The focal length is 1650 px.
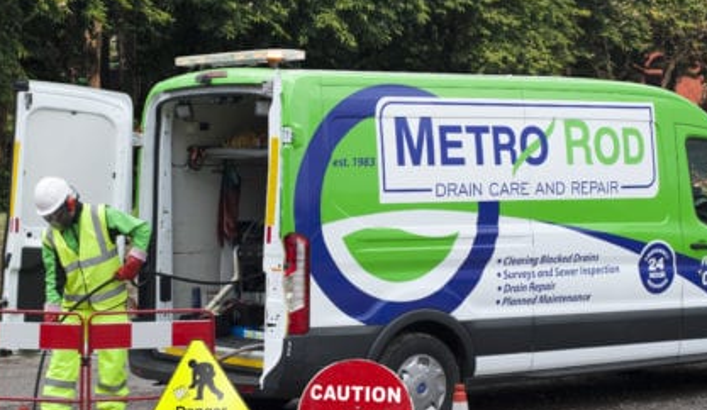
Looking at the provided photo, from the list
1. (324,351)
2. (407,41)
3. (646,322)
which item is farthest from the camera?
(407,41)

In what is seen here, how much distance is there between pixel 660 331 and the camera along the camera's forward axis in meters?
12.5

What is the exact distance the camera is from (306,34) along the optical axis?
103 feet

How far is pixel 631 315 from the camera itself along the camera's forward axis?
12258 millimetres

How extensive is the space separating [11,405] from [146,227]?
2.80 m

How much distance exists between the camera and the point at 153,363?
37.4 feet

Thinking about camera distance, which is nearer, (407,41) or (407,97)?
(407,97)

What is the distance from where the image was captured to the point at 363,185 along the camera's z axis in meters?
10.7

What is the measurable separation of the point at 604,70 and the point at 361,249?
1317 inches

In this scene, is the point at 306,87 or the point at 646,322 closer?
the point at 306,87

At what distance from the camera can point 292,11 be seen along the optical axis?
3145 centimetres

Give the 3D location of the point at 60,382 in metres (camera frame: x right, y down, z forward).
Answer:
(-1.80, 1.09, 10.08)

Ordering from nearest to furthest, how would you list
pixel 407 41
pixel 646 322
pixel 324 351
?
1. pixel 324 351
2. pixel 646 322
3. pixel 407 41

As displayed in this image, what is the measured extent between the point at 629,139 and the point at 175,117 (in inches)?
134

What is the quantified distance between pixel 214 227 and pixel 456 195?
6.26 feet

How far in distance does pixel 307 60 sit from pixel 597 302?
70.2 feet

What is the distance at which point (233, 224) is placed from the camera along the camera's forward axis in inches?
473

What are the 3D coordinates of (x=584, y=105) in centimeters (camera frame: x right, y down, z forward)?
(169, -73, 1210)

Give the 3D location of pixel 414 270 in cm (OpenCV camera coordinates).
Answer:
(40, 43, 1094)

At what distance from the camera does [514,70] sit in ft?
119

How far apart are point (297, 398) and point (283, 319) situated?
4.13 ft

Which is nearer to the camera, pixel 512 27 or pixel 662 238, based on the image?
pixel 662 238

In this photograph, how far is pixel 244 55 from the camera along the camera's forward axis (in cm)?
1093
